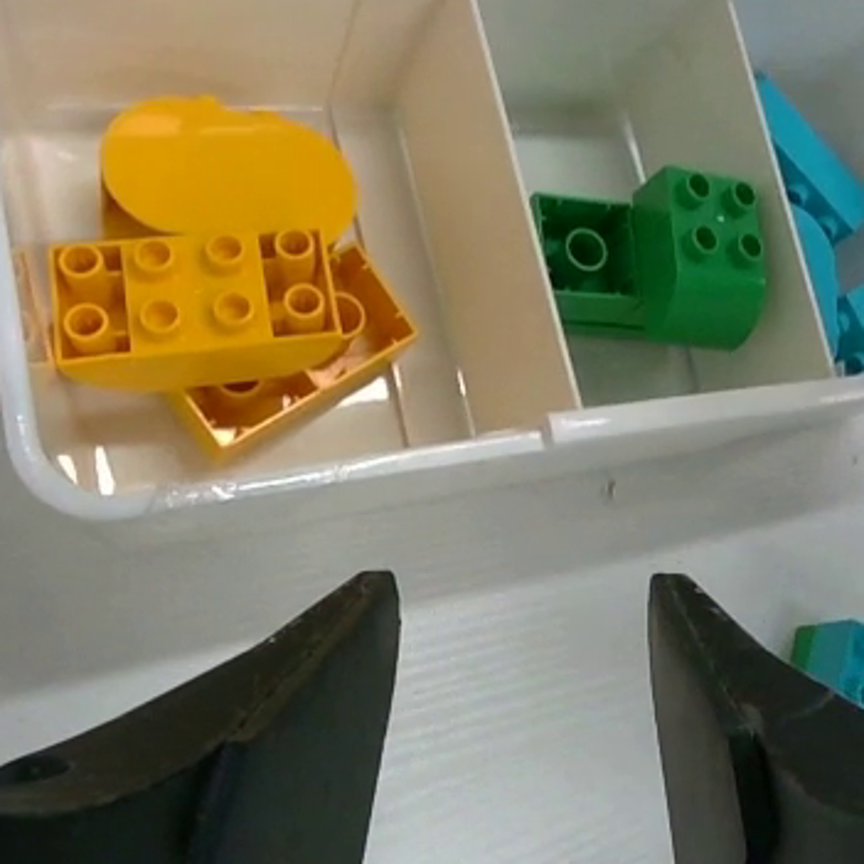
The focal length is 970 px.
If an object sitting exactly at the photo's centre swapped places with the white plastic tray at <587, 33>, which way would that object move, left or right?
Right.
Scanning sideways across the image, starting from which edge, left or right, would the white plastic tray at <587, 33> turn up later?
Left.
